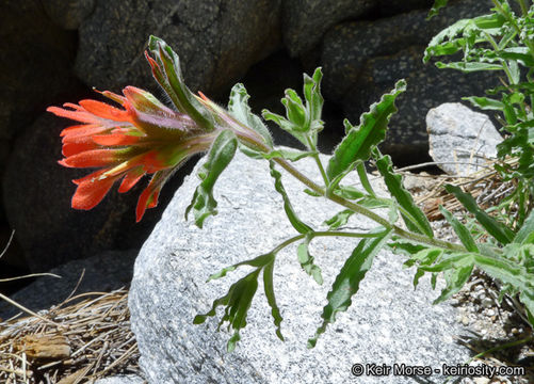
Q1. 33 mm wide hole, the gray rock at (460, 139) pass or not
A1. nope

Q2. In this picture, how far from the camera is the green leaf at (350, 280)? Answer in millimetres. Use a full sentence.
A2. The camera sees the green leaf at (350, 280) at a depth of 307 mm.

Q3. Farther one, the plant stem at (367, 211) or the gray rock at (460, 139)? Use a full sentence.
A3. Ranking the plant stem at (367, 211) and the gray rock at (460, 139) by depth, the farther comes out as the gray rock.

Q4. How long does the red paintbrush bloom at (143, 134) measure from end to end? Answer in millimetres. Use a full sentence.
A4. The span of the red paintbrush bloom at (143, 134) along its longest direction is 56 mm.

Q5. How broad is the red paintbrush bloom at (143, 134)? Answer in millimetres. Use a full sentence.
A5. Edge to edge, the red paintbrush bloom at (143, 134) spans 40 mm.

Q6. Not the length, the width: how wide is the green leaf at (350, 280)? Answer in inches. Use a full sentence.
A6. To fit around the green leaf at (350, 280), the fingers should spread 0.3 in.

